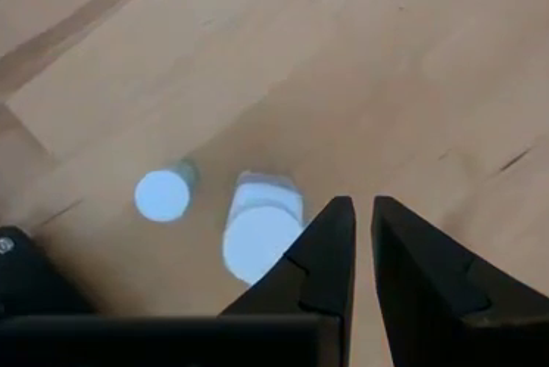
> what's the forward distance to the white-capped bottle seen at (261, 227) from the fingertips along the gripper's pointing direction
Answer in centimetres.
Estimated 10.3 centimetres.
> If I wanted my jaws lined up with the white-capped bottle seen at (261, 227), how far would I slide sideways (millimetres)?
My estimate is 36 millimetres to the left.
